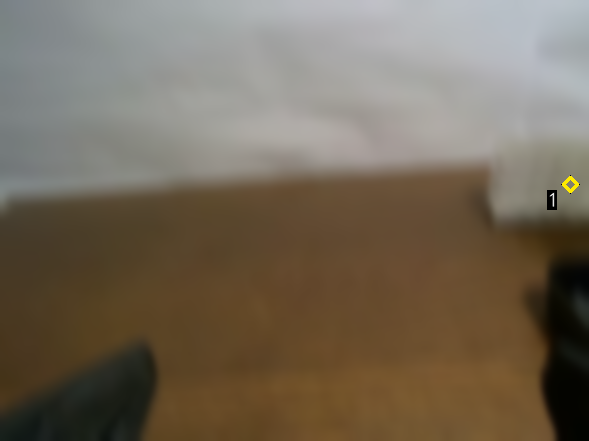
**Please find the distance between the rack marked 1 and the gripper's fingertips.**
approx 0.442 meters

